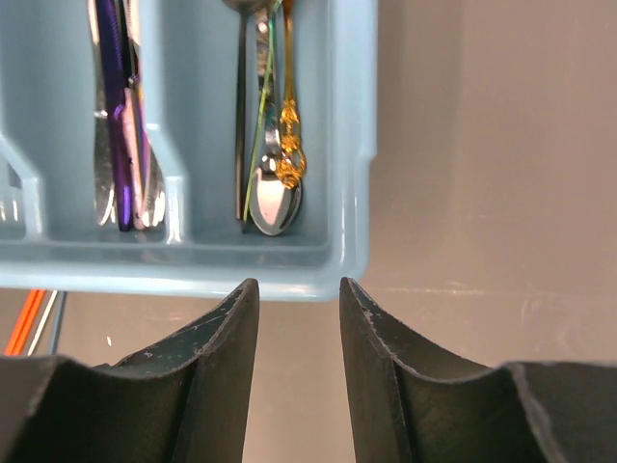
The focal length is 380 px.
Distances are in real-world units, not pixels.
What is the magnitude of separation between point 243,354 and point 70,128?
0.958ft

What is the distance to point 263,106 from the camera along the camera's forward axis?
288 mm

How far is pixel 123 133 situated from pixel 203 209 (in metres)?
0.102

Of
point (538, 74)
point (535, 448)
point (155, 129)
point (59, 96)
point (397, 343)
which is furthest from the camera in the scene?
point (59, 96)

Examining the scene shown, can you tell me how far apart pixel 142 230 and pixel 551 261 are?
0.328 metres

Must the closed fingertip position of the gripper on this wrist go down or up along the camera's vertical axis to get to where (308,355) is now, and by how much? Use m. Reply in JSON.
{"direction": "down", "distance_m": 0.083}

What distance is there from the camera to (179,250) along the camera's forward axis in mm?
268

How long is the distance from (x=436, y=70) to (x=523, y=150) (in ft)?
0.284

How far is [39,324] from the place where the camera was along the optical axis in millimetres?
365

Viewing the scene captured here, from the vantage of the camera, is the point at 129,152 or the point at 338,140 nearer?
the point at 338,140

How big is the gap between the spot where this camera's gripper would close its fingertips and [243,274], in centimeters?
9.0

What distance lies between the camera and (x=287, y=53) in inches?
11.17

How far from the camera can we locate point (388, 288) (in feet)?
1.001

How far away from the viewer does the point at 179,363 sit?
0.233 ft

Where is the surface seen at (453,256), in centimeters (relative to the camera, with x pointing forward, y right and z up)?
(29.3, 11.3, -1.7)

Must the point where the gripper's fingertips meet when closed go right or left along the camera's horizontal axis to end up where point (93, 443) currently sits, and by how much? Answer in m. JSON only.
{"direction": "left", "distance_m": 0.018}

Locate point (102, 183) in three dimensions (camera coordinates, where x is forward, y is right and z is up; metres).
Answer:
(0.322, -0.176, 0.044)

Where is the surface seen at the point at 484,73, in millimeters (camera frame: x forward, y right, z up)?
(272, 128, 117)

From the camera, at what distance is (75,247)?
11.26 inches

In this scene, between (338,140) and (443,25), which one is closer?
(338,140)

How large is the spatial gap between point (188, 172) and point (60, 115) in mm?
126

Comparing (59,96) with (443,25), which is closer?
(443,25)

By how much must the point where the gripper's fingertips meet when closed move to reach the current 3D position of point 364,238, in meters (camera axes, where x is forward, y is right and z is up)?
(0.068, 0.036, 0.018)

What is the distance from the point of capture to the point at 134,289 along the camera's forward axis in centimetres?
24.3

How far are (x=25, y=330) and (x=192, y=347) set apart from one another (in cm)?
38.7

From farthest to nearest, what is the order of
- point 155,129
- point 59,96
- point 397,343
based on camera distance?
point 59,96
point 155,129
point 397,343

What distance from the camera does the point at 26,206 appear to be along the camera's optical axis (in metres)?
0.292
